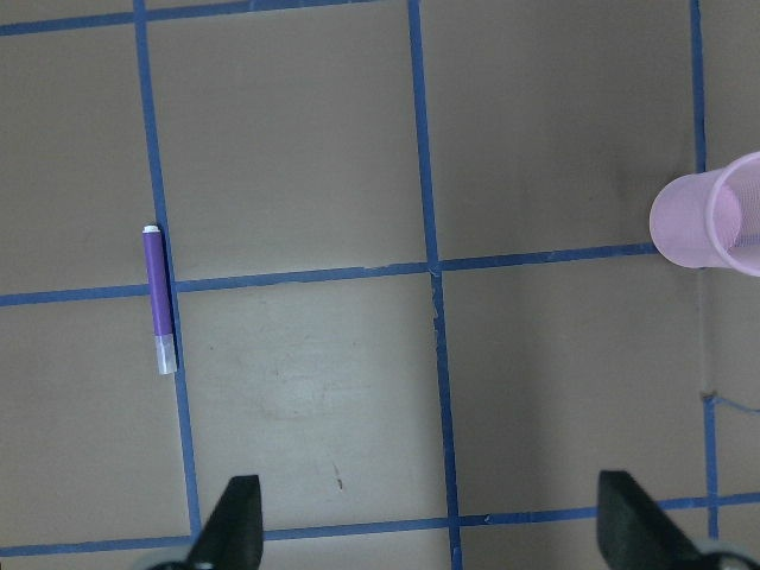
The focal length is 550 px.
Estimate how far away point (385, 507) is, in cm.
51.4
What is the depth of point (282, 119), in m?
0.49
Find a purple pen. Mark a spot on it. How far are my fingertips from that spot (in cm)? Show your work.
Where the fingertips would meet: pixel (425, 484), depth ≈ 16.0 cm
Purple pen: pixel (151, 234), depth ≈ 48.6 cm
Forward = object depth - fingertip depth = 48.6 - 16.0 = 32.6 cm
Right of the fingertips ≈ -21.7 cm
Down from the fingertips ≈ -10.4 cm
Total distance = √(forward² + right² + down²) = √(32.6² + (-21.7)² + (-10.4)²) = 40.5 cm
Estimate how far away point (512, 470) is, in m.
0.51
